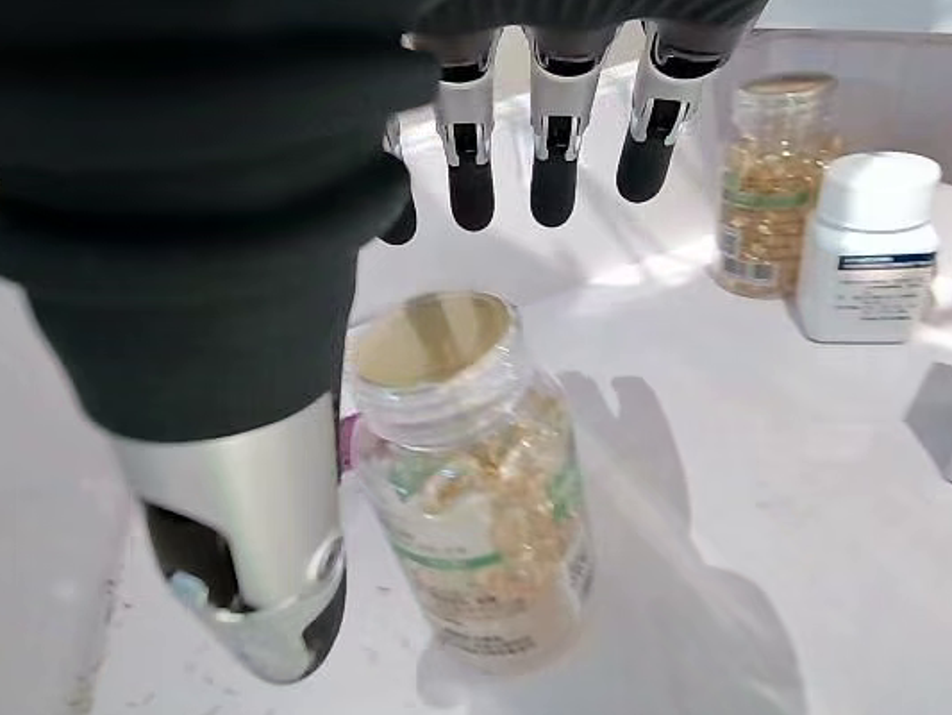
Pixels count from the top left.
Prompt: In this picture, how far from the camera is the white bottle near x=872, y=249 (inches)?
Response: about 8.2in

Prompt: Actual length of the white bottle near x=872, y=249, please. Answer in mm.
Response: about 75mm

